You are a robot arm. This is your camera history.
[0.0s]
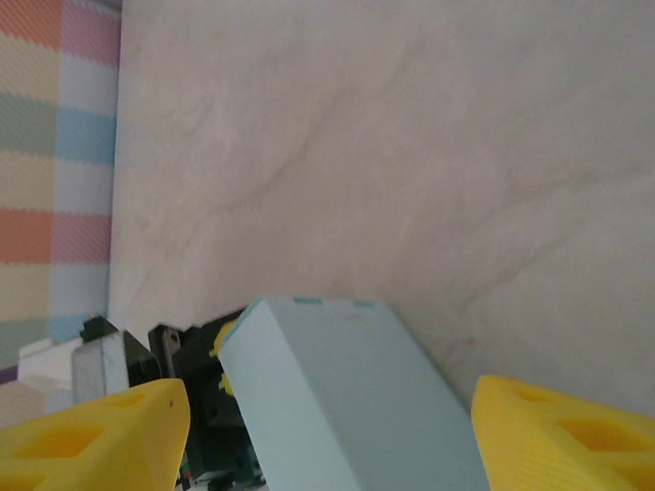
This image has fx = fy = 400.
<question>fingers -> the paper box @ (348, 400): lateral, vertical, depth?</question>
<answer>right: 0.3 inches, down: 2.1 inches, forward: 1.9 inches</answer>
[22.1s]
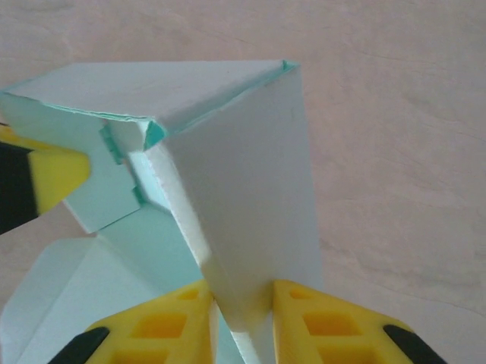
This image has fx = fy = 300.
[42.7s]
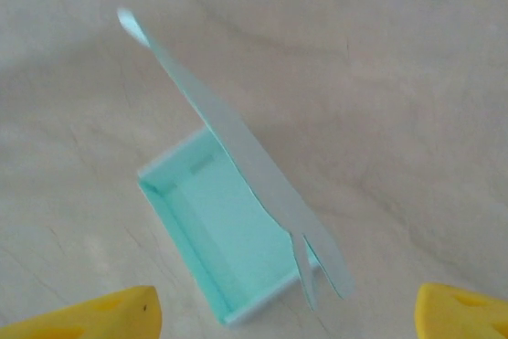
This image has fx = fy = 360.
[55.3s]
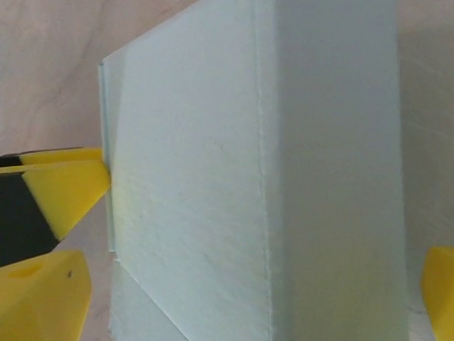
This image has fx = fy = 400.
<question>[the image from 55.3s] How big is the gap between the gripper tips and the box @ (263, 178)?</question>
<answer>approx. 1.2 inches</answer>
